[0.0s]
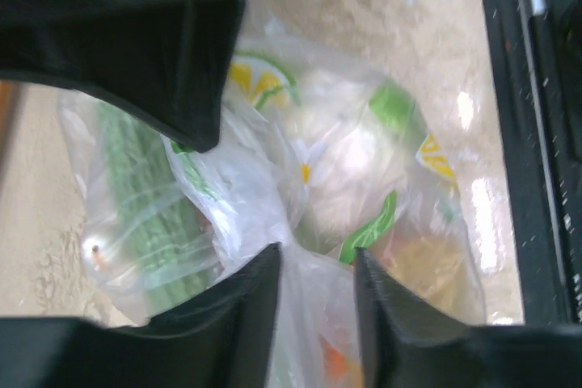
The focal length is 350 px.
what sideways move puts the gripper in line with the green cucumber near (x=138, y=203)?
11.2 cm to the left

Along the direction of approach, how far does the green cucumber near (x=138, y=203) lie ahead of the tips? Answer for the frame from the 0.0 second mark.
Roughly 5.6 cm

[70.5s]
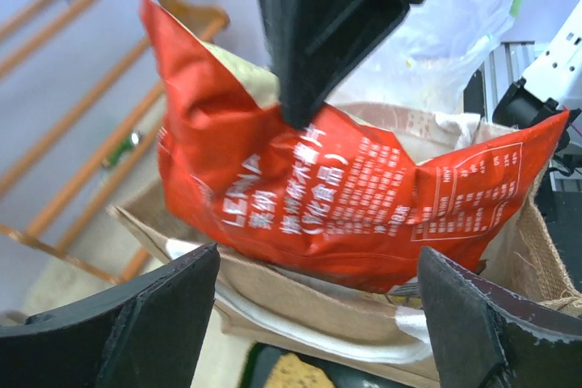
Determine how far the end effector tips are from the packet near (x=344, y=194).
Roughly 4.8 cm

